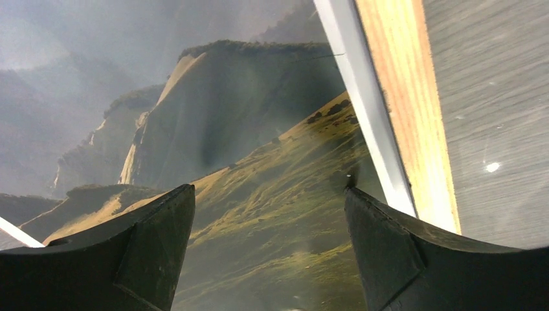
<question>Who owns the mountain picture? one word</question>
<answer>Unknown</answer>
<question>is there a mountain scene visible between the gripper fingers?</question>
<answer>Yes, a mountain scene shows between the fingers.</answer>
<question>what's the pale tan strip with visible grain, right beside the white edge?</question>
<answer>A strip of light wood</answer>
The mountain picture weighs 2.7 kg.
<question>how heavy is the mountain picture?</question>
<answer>2.7 kg</answer>
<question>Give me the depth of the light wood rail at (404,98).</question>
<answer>around 9.9 centimetres</answer>
